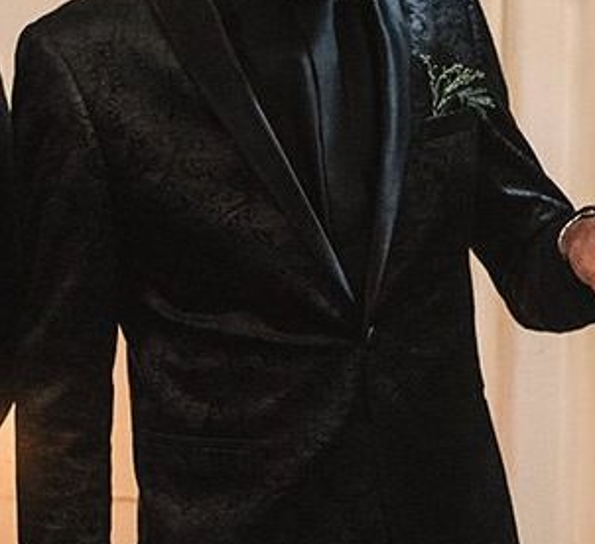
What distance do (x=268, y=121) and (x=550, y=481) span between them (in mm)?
2000

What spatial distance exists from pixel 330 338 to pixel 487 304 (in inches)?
76.8

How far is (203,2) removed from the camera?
92.2 inches

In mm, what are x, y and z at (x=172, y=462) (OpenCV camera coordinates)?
(-143, 217, 2296)

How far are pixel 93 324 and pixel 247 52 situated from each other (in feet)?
1.22

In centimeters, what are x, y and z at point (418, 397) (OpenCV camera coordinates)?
(14, 14, 230)

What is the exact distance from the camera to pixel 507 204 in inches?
98.3

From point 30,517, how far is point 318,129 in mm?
561

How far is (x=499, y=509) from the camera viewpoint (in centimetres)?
237

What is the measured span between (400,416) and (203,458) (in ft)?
0.75

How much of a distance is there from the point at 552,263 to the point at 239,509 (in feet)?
1.61

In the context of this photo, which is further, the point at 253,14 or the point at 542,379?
the point at 542,379

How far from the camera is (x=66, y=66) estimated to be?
2326 mm

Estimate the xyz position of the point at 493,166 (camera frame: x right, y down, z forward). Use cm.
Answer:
(24, -13, 250)

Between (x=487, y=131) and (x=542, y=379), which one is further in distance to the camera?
(x=542, y=379)

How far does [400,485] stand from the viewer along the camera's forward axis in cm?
229

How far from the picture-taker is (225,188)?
2280mm

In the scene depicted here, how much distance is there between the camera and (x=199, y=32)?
7.63 ft

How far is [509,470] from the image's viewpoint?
4122mm

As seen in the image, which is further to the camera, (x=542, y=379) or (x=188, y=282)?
(x=542, y=379)

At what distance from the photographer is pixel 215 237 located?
7.45 feet
